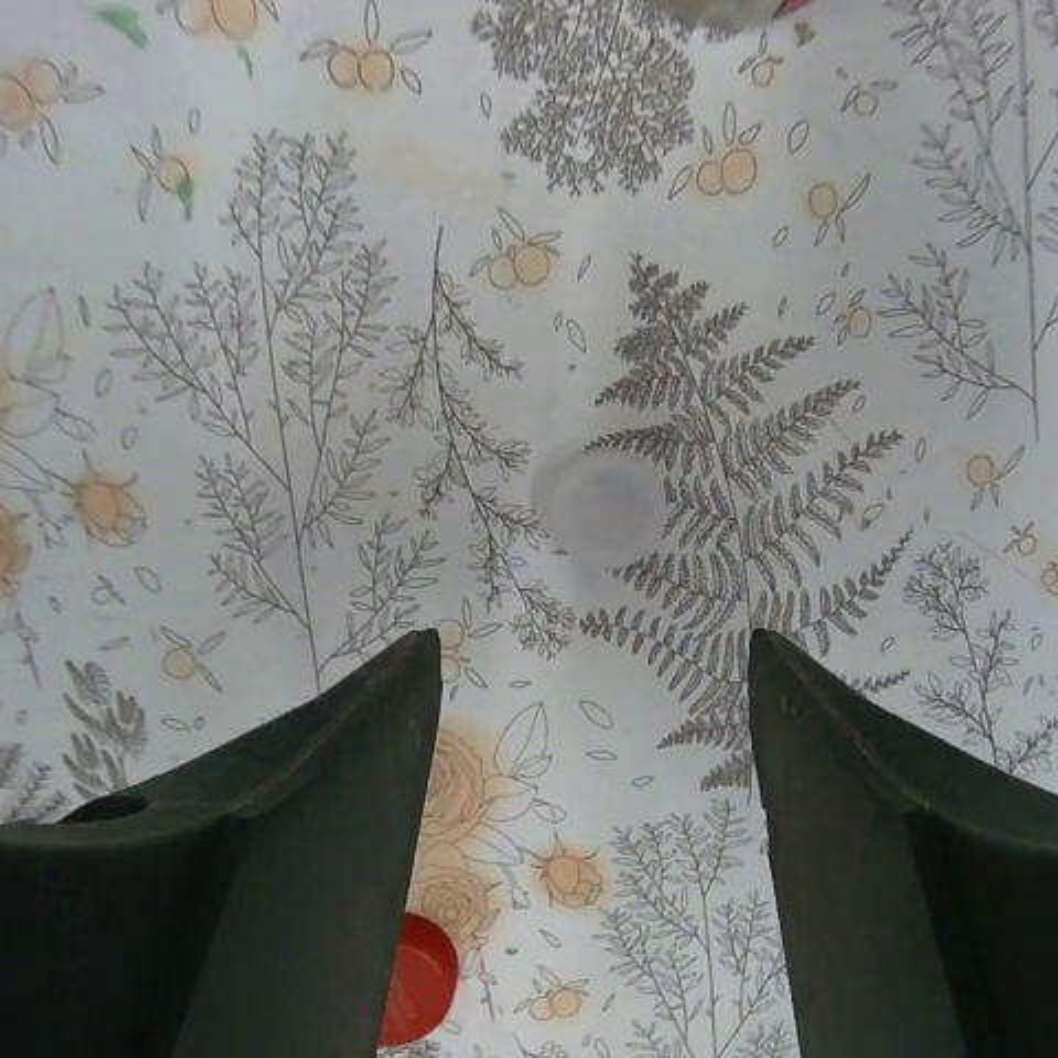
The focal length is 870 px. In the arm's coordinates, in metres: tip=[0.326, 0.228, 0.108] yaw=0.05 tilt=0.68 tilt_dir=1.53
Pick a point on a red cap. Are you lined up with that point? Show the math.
Red cap: at (426, 959)
Spot straight below the gripper: (570, 540)
Error right in the image ≈ -0.044 m
Error up in the image ≈ -0.127 m
Image right, in the arm's axes = (cos(yaw), sin(yaw)) = (cos(0.05), sin(0.05)) = (0.999, 0.050)
Image up, in the arm's axes = (-sin(yaw), cos(yaw)) = (-0.050, 0.999)
Move = error right * image right + error up * image up = -0.044 * (0.999, 0.050) + (-0.127) * (-0.050, 0.999) = (-0.038, -0.129) m
Target = tip + move = (0.326, 0.228) + (-0.038, -0.129) = (0.288, 0.099) m
Length of the move = sqrt((-0.038)^2 + (-0.129)^2) = 0.134 m
Lined up (within 0.02 m)? 0.134 >= 0.02, so no
